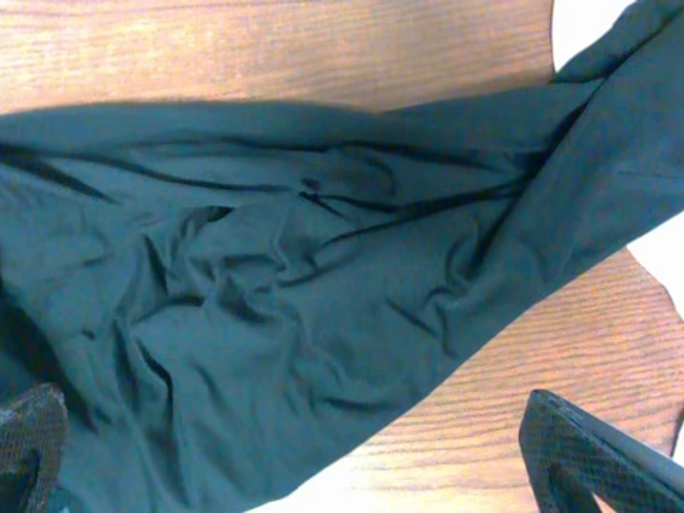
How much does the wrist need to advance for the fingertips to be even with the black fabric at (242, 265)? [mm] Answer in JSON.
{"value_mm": 218}

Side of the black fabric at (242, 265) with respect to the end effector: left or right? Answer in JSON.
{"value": "left"}

